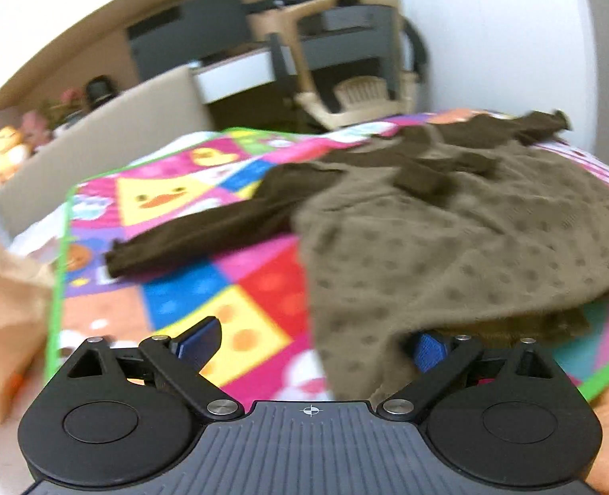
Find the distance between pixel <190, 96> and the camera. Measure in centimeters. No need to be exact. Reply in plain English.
113 cm or so.

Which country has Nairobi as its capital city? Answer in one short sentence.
Nairobi is the capital of Kenya.

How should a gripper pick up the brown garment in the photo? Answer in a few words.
Pinch a fold gently, then lift slowly.

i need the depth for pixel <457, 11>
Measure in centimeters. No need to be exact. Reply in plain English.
Roughly 64 cm from the viewpoint.

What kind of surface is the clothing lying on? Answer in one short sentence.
It is lying on a colourful mat with bright squares and cartoon pictures.

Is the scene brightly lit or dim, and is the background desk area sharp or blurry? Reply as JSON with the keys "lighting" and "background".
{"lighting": "bright", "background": "blurry"}

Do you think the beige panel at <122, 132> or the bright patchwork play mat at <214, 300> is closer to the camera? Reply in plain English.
It's the bright patchwork play mat.

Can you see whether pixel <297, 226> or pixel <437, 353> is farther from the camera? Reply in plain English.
That would be pixel <297, 226>.

